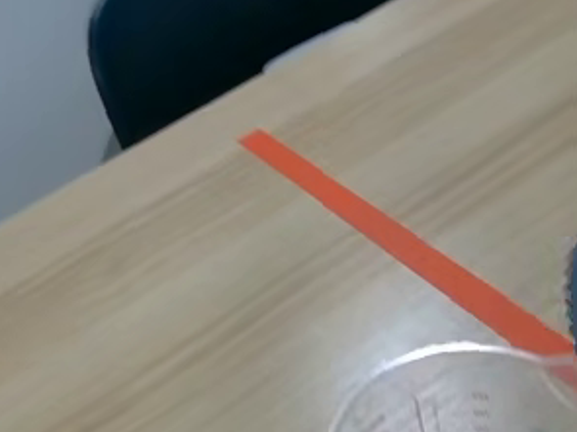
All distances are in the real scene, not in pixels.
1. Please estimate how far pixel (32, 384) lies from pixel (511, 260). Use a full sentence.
The actual distance between pixel (32, 384) and pixel (511, 260) is close to 11 inches.
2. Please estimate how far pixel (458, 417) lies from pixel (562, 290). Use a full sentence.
The actual distance between pixel (458, 417) and pixel (562, 290) is close to 6 inches.
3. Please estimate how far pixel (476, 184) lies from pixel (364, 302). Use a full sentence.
The actual distance between pixel (476, 184) and pixel (364, 302) is close to 4 inches.
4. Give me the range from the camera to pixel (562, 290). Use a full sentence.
Pixel (562, 290) is at a depth of 16 inches.
